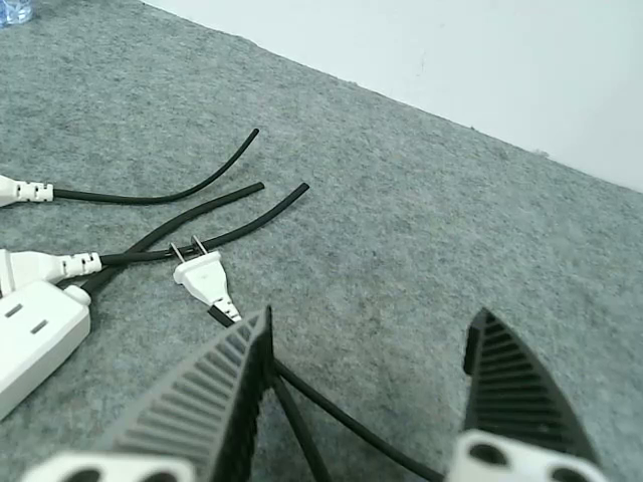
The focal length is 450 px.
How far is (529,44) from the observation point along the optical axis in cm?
34.4

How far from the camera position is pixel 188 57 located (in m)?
0.296

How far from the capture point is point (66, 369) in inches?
6.33

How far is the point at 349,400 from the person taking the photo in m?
0.188

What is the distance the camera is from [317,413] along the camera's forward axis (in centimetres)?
18.0

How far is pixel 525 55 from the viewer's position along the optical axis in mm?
349

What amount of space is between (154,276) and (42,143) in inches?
3.57

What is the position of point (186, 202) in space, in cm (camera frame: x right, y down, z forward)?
(-6.6, -2.0, 22.4)

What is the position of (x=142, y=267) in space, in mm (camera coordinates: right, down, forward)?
(-76, 11, 194)

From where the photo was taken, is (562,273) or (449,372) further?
(562,273)

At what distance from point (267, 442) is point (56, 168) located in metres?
0.155

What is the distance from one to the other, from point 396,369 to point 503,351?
0.100 metres

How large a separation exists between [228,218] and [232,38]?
167 mm

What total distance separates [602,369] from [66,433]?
252mm

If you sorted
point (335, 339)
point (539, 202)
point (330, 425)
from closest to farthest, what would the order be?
point (330, 425)
point (335, 339)
point (539, 202)

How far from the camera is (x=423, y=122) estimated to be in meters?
0.344

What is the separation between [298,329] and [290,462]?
0.054 meters

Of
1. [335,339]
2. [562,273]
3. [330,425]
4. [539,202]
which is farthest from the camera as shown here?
[539,202]

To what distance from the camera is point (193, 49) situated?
0.303 meters

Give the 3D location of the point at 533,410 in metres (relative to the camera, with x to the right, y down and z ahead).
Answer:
(0.043, 0.033, 0.090)

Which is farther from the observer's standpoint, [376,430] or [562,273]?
[562,273]

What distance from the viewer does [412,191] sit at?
0.937 feet

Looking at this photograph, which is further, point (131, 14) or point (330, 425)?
point (131, 14)
